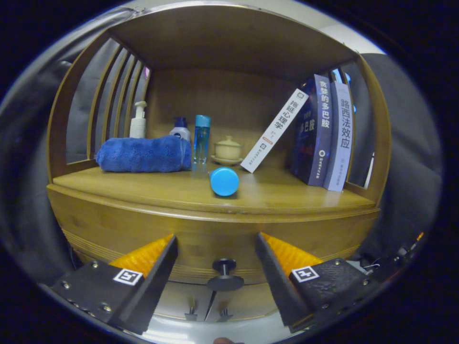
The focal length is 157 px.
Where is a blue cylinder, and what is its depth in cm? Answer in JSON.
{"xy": [224, 181], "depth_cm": 16.3}
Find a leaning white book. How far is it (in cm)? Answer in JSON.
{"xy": [274, 130], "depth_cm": 29.3}
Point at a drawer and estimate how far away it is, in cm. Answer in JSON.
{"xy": [213, 239], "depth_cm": 13.8}
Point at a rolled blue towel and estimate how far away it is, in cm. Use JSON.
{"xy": [143, 154], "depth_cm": 22.3}
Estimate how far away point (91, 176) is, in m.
0.182
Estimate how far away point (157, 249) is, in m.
0.111
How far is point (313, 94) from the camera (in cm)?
23.4
